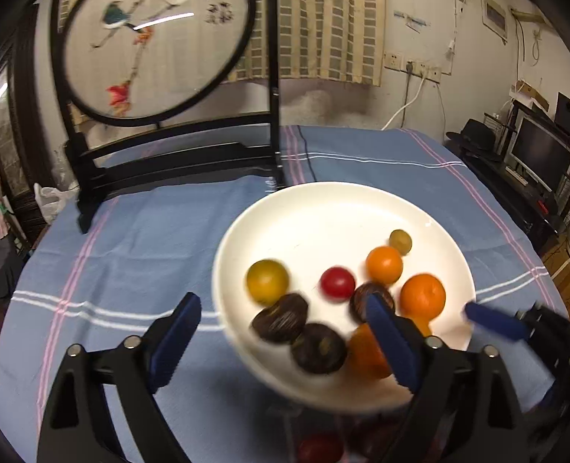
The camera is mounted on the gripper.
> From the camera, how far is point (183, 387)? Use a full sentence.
The range from the camera to point (183, 387) is 13.7 cm.
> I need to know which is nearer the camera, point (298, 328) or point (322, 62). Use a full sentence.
Between point (298, 328) and point (322, 62), the lens is nearest to point (298, 328).
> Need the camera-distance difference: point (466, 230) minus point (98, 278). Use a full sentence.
Point (466, 230) sits deeper in the scene than point (98, 278), by 6.4 cm.
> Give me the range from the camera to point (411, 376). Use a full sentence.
Point (411, 376) appears at a camera distance of 6.0 cm.
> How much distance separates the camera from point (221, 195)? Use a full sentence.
The estimated depth of point (221, 195) from the camera is 32.3 cm.
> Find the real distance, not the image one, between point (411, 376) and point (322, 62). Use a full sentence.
The distance separating point (411, 376) and point (322, 62) is roughly 87.6 cm.
